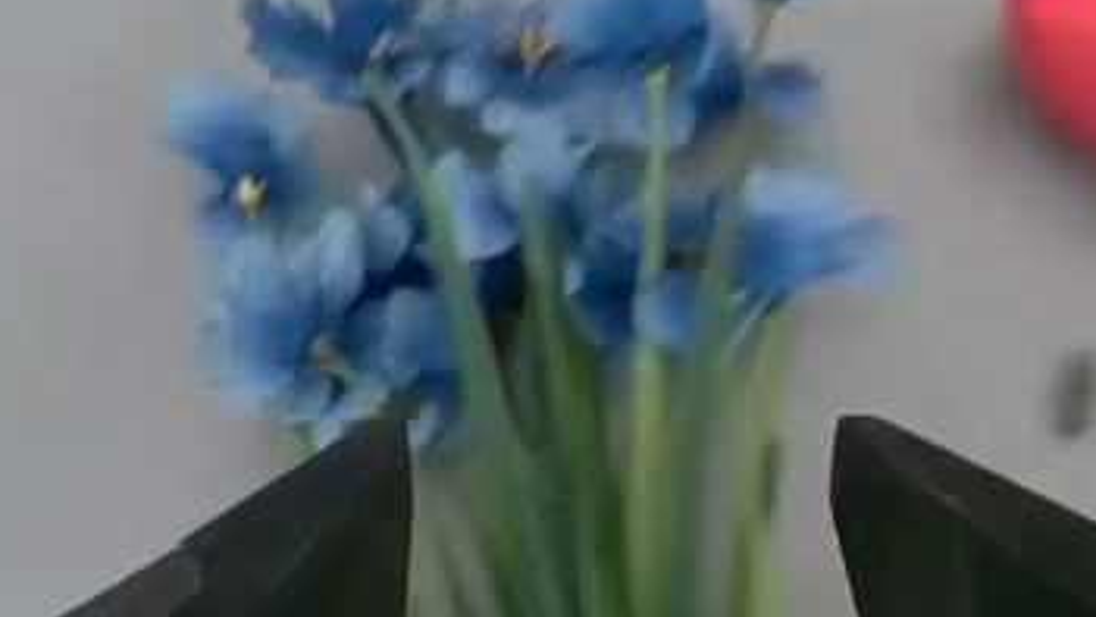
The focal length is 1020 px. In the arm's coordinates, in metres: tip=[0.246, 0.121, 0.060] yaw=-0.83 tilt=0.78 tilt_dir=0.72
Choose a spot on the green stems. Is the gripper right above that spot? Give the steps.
Green stems: pixel (596, 565)
Where the gripper would land: (586, 564)
Offset right in the picture ≈ 0.002 m
Offset up in the picture ≈ -0.001 m
Picture right, in the arm's axes = (cos(yaw), sin(yaw)) = (cos(-0.83), sin(-0.83)) = (0.675, -0.738)
Picture up, in the arm's axes = (-sin(yaw), cos(yaw)) = (0.738, 0.675)
Move = offset right × picture right + offset up × picture up = 0.002 × (0.675, -0.738) + (-0.001) × (0.738, 0.675) = (0.001, -0.002) m
Goal = tip + move = (0.246, 0.121) + (0.001, -0.002) = (0.247, 0.119) m
Distance to move = √(0.001² + (-0.002)²) = 0.002 m
Lined up (within 0.02 m)? 0.002 < 0.02, so yes
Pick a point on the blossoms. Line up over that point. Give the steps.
Blossoms: pixel (521, 158)
Where the gripper would land: (586, 564)
Offset right in the picture ≈ -0.010 m
Offset up in the picture ≈ 0.065 m
Picture right, in the arm's axes = (cos(yaw), sin(yaw)) = (cos(-0.83), sin(-0.83)) = (0.675, -0.738)
Picture up, in the arm's axes = (-sin(yaw), cos(yaw)) = (0.738, 0.675)
Move = offset right × picture right + offset up × picture up = -0.010 × (0.675, -0.738) + 0.065 × (0.738, 0.675) = (0.041, 0.051) m
Goal = tip + move = (0.246, 0.121) + (0.041, 0.051) = (0.287, 0.172) m
Distance to move = √(0.041² + 0.051²) = 0.065 m
Lined up before moving (within 0.02 m)? 0.065 ≥ 0.02, so no
